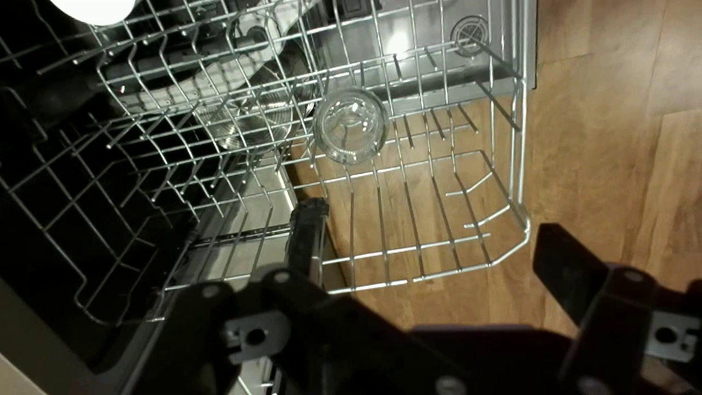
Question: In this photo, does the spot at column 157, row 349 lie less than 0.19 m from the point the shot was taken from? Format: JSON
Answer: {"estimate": true}

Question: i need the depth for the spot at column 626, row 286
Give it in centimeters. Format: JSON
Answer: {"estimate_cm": 11.1}

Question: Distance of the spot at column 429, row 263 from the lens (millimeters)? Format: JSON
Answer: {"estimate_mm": 1518}

